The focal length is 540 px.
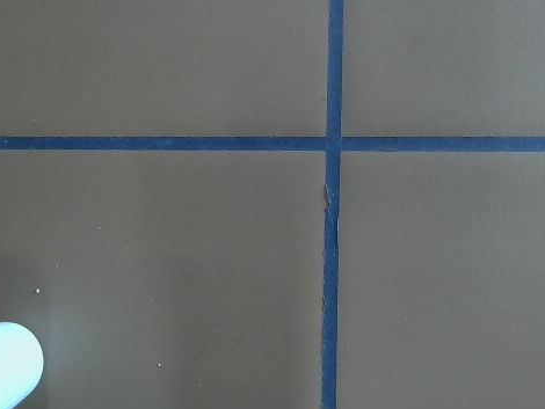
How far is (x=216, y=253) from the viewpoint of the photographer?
1.252ft

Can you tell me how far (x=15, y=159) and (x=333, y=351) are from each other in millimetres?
273

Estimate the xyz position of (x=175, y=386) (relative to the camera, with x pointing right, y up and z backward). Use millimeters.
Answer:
(-69, -129, -385)

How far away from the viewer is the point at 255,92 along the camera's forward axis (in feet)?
1.242

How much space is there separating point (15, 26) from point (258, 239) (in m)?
0.247

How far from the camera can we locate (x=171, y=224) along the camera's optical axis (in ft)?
1.266

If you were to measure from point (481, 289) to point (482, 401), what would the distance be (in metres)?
0.073

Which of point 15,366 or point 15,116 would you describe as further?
point 15,116

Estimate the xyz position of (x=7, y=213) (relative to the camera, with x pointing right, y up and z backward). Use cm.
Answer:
(-19.9, -0.7, -40.2)

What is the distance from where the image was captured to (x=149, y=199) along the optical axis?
1.274 ft

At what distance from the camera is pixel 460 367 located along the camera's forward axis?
0.360 metres

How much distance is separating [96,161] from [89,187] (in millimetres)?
19

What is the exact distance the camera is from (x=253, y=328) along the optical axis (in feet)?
1.239

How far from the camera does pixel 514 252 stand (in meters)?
0.356

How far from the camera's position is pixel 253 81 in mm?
379

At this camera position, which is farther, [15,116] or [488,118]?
[15,116]

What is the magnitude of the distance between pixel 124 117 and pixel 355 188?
17.5 cm

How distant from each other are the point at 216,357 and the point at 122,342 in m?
0.070

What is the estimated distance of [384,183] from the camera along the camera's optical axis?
0.367 m

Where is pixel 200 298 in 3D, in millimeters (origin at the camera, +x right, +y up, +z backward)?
(-51, -66, -383)

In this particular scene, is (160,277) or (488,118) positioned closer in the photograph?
(488,118)
